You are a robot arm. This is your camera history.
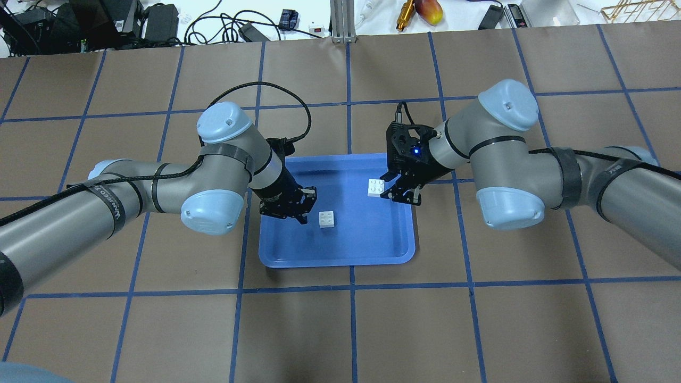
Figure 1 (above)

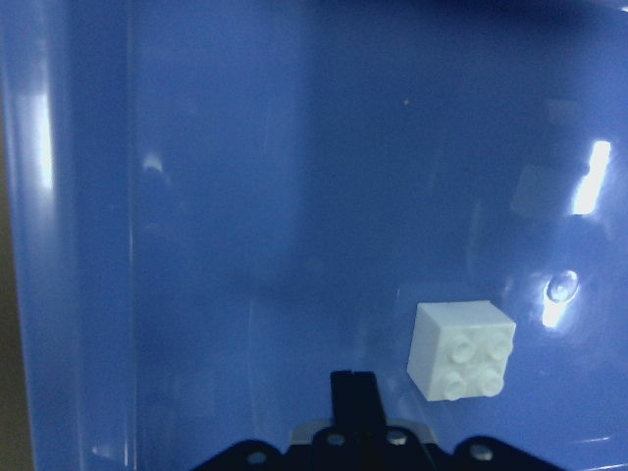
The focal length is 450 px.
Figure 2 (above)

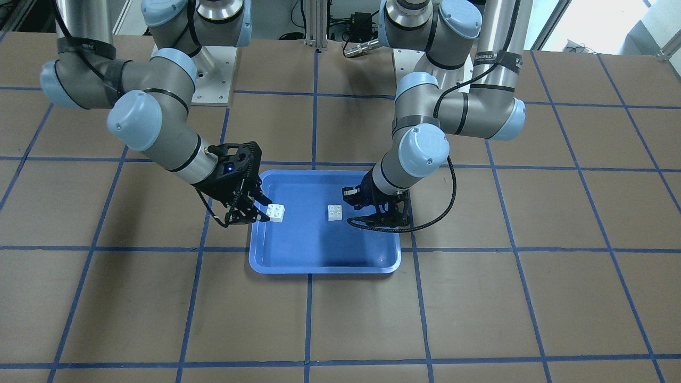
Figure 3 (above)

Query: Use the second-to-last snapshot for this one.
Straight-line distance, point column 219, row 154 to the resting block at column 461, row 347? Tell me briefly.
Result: Roughly 11.0 cm.
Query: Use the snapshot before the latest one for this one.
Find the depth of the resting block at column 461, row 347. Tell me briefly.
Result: Maybe 16.8 cm.
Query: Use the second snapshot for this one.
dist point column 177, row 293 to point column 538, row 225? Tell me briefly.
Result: Around 14.2 cm.
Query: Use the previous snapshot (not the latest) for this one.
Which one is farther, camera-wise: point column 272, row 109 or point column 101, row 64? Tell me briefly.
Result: point column 272, row 109
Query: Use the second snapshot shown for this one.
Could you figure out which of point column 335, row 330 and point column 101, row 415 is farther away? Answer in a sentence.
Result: It's point column 335, row 330.
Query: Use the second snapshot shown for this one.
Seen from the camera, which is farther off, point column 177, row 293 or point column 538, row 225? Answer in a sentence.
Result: That's point column 538, row 225.
